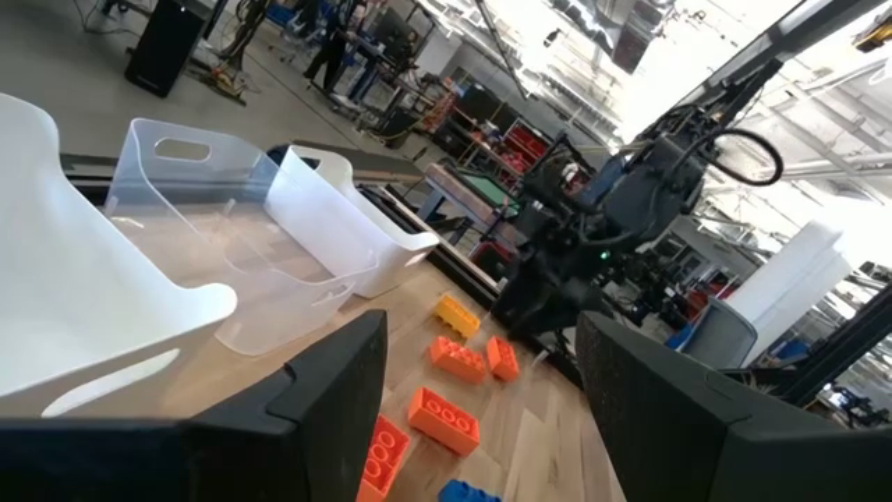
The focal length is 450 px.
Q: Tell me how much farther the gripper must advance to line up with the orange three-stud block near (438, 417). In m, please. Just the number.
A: 0.215
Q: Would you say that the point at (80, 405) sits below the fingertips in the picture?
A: yes
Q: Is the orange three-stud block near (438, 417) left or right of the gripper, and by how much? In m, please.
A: 0.020 left
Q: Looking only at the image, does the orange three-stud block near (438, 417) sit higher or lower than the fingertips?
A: lower
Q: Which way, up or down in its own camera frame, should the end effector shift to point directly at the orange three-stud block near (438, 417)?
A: down
